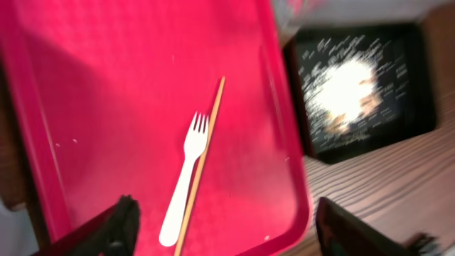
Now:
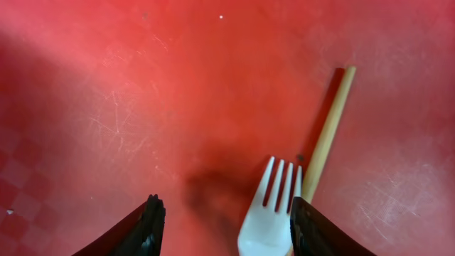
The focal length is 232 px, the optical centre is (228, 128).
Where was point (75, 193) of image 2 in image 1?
[107, 129]
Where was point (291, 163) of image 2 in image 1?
[204, 114]
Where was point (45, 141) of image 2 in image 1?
[94, 105]
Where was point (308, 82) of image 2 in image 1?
[208, 82]
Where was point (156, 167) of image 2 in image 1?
[146, 117]
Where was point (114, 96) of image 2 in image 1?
[127, 86]
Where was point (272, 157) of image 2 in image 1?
[196, 110]
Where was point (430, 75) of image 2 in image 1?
[254, 81]
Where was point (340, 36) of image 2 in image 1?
[219, 65]
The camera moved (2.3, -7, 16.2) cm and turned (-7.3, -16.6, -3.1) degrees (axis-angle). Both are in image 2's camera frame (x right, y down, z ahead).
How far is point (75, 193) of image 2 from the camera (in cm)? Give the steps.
Match in image 1: (107, 129)
Lens distortion: small
Corrected for the turn = (107, 129) rotated by (7.3, 16.6, 3.1) degrees = (183, 96)
Disparity in x = 183 - 75 = 108 px
Pixels from centre = 183 - 228 = -45 px
Depth = (focal length * move right - pixels from centre * move ahead) / disparity = (232 * 2.3 - (-45) * 16.2) / 108 = (533.6 - (-729)) / 108 = 1262.6 / 108 = 11.7 cm
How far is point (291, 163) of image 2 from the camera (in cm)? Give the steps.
Match in image 1: (204, 114)
Lens distortion: small
Corrected for the turn = (204, 114) rotated by (7.3, 16.6, 3.1) degrees = (274, 84)
Disparity in y = 84 - 163 = -79 px
Pixels from centre = 84 - 128 = -44 px
Depth = (focal length * move down - pixels from centre * move ahead) / disparity = (232 * (-7) - (-44) * 16.2) / (-79) = (-1624 - (-712.8)) / (-79) = -911.2 / (-79) = 11.5 cm
